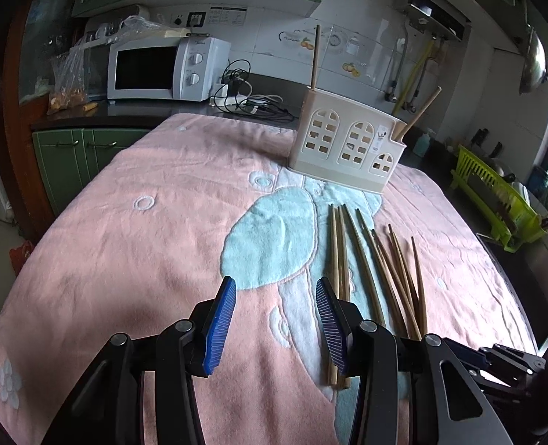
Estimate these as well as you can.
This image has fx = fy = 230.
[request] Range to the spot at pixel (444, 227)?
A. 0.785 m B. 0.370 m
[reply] B. 0.370 m
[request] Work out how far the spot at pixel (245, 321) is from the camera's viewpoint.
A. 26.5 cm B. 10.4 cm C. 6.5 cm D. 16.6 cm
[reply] D. 16.6 cm
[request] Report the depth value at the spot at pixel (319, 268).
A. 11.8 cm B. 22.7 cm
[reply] B. 22.7 cm
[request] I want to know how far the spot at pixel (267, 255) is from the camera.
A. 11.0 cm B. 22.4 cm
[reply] B. 22.4 cm
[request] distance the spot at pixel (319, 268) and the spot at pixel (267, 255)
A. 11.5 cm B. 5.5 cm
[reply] B. 5.5 cm
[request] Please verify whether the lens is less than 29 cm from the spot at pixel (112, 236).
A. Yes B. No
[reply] A. Yes
